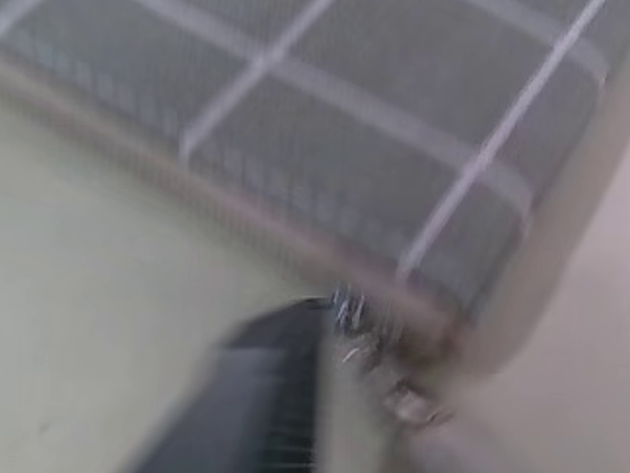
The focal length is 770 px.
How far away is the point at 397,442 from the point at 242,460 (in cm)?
4.9

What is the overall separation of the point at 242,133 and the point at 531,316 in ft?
0.18

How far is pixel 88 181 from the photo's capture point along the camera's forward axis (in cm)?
14.0

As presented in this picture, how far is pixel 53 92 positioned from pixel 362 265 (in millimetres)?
61

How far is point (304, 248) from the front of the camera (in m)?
0.12

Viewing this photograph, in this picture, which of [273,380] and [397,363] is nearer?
[273,380]

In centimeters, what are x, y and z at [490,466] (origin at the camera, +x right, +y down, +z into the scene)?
(2.4, 3.1, 10.1)

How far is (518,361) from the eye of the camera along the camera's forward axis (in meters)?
0.11

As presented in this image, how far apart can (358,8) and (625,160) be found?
0.187 ft

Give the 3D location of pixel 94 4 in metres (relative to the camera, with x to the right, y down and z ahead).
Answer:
(-0.038, -0.040, 0.143)

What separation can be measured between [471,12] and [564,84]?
0.02 metres

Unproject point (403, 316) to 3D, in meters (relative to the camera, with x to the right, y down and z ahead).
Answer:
(0.013, 0.012, 0.111)

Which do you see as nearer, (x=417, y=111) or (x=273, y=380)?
(x=273, y=380)

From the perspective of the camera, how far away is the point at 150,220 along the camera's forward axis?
0.441ft

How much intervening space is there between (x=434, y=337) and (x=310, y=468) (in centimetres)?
3.6

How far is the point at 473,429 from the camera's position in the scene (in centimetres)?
10.6

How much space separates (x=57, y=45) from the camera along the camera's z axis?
0.14 meters

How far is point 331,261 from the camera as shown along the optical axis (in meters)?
0.11

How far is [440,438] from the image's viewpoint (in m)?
0.10

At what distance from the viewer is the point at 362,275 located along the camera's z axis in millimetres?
111
